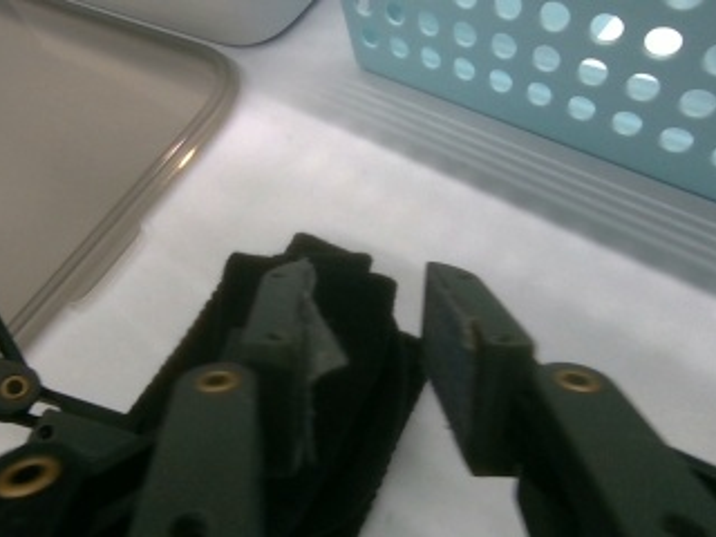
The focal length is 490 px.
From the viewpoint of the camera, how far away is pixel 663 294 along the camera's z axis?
0.160 meters

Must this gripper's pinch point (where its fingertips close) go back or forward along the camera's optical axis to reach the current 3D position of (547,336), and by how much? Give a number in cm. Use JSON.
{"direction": "forward", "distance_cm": 4.7}

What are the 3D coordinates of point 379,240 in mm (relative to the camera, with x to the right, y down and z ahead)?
(8, -11, 185)

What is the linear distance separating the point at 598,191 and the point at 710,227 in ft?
0.115

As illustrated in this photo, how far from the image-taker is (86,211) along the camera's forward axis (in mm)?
215

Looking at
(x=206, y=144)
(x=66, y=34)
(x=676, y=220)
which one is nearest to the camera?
(x=676, y=220)

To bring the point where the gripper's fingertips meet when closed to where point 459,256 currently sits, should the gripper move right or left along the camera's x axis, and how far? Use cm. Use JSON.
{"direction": "right", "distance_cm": 3.6}

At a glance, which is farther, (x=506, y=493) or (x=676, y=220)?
(x=676, y=220)

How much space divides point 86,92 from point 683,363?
0.293 metres

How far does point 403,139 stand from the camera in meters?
0.205

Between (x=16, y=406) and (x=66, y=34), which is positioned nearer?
(x=16, y=406)

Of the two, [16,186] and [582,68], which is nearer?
[582,68]

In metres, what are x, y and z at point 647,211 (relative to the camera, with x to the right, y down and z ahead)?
(0.099, -0.020, 0.173)

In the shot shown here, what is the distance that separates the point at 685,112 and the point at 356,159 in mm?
111

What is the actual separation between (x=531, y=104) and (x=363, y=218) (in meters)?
0.073

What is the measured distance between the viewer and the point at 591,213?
17.6 cm

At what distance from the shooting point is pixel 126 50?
0.868ft

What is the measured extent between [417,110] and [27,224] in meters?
0.187

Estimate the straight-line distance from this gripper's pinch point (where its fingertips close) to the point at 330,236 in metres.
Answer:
0.081

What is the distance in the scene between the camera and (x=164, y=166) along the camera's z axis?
219mm

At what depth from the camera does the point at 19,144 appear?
24.4 centimetres

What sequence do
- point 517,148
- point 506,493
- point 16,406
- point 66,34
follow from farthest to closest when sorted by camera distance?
1. point 66,34
2. point 517,148
3. point 506,493
4. point 16,406

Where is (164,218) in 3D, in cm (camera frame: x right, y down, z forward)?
(-8.5, -2.2, 20.6)

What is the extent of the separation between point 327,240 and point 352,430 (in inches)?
2.92

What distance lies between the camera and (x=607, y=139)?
0.570 ft

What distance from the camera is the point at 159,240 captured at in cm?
20.1

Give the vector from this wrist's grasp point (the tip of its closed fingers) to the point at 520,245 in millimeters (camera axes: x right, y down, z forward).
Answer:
(57, -17, 63)
